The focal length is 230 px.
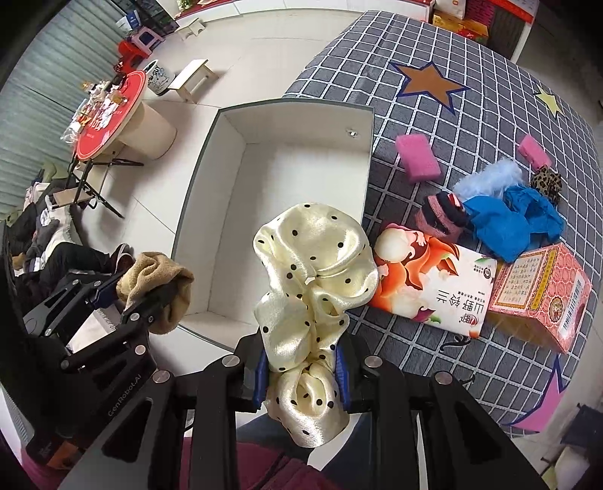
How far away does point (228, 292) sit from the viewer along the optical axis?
1.064 feet

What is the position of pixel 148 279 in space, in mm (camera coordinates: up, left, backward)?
(-16, 108, -135)

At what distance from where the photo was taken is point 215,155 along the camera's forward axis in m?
0.277

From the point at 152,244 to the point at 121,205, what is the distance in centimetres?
51.5

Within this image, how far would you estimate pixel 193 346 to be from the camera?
3.143 ft

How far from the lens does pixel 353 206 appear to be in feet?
0.987

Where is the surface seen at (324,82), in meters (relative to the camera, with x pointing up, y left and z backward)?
(0.310, -0.036, -0.328)

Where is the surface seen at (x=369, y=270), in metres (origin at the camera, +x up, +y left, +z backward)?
(-0.005, -0.028, -0.098)

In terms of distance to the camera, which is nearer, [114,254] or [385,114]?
[385,114]

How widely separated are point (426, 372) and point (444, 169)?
28.6 centimetres

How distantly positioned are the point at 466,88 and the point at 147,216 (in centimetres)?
148.6

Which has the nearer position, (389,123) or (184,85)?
(389,123)

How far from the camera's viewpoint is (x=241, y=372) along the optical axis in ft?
0.250

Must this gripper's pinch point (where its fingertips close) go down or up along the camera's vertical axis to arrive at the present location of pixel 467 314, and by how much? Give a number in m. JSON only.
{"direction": "down", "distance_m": 0.025}

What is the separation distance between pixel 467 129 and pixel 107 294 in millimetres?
504

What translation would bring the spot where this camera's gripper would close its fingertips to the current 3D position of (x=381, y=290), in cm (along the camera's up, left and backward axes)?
(0.3, -7.7, -9.4)

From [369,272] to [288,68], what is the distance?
1438mm

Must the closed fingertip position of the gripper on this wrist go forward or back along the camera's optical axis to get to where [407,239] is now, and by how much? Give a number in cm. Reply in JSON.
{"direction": "forward", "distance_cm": 9.5}

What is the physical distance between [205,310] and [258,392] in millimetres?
288

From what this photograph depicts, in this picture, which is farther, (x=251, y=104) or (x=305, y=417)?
(x=251, y=104)

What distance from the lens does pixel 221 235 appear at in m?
0.337

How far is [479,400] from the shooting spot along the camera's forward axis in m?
0.221

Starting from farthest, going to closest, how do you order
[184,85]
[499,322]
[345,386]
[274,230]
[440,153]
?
[184,85]
[440,153]
[499,322]
[274,230]
[345,386]

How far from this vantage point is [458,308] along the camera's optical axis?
201 millimetres

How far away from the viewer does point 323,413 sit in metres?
0.079

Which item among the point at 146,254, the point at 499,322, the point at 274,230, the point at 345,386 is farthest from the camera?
the point at 499,322

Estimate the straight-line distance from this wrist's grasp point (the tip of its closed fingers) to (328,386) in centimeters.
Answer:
4.8
